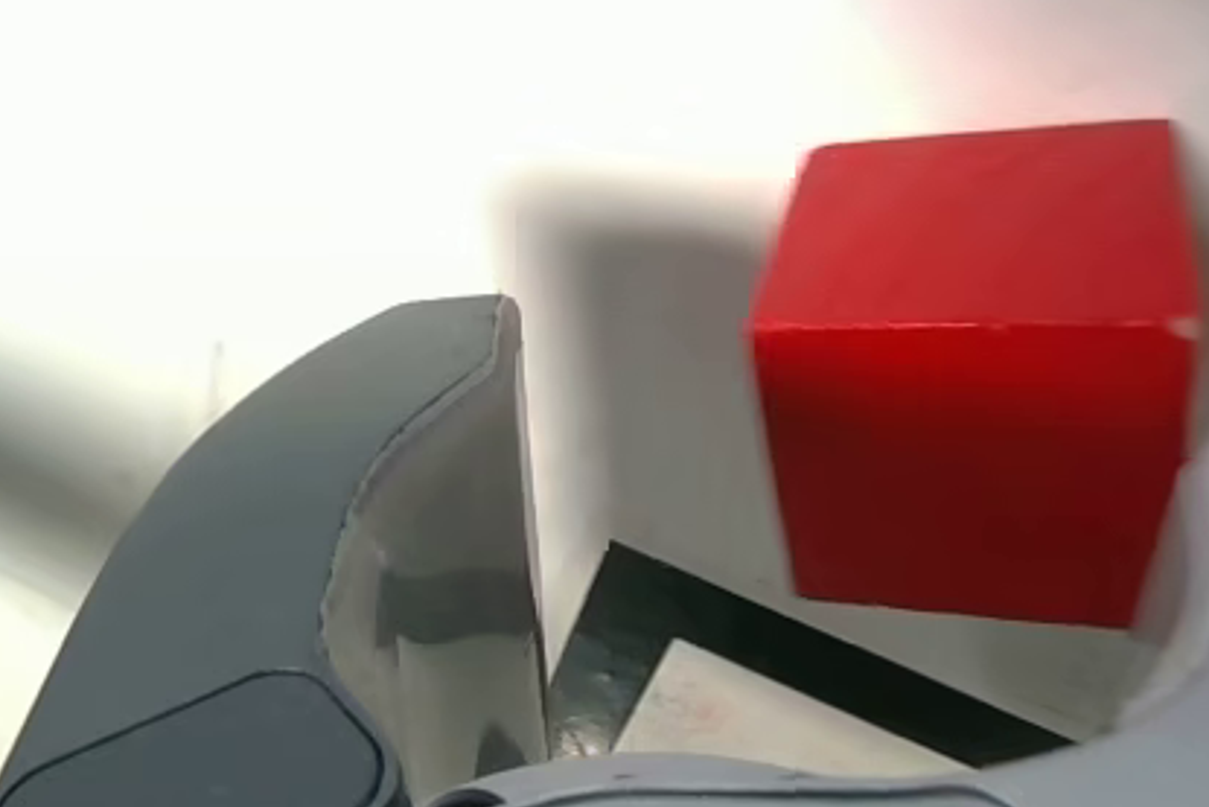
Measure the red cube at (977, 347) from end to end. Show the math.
Real size: about 5.4 cm
Opposite edges: (961, 134), (998, 616)
Apparent size = sqrt((998 - 961)^2 + (616 - 134)^2) = 483 px
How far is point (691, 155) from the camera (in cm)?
14.9
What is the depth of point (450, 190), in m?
0.166
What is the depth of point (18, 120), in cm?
19.0
